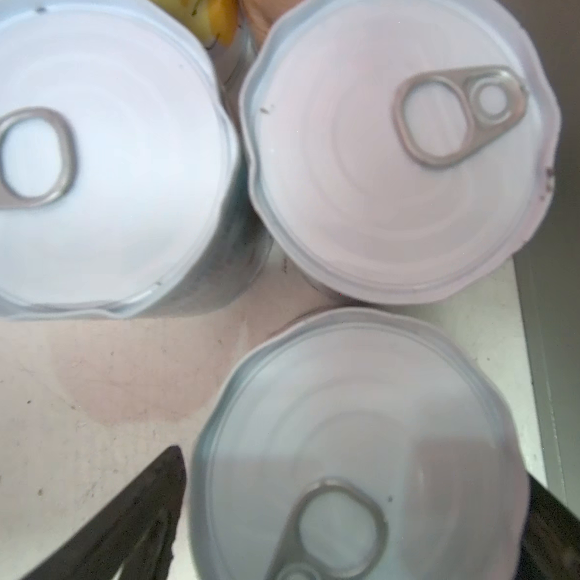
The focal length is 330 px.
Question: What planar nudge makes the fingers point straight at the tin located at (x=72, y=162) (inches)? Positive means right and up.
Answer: (-2.2, 3.0)

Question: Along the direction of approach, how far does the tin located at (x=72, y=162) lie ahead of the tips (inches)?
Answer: 0.7

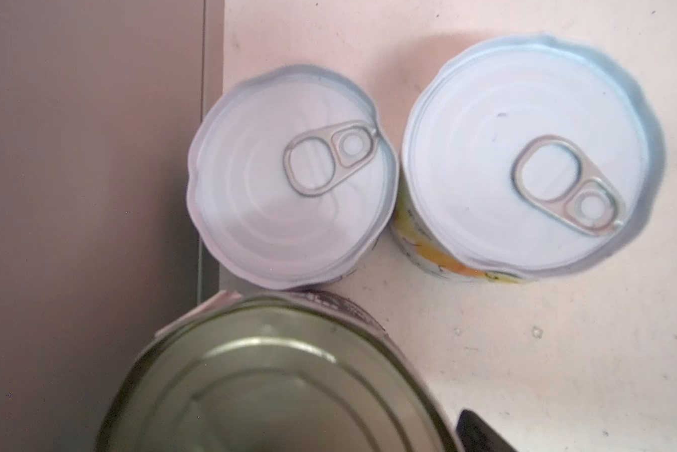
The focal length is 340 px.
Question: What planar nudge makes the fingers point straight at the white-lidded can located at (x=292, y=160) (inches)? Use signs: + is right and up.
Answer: (0.0, 2.2)

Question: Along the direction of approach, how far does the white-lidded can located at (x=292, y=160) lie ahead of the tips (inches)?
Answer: 2.2

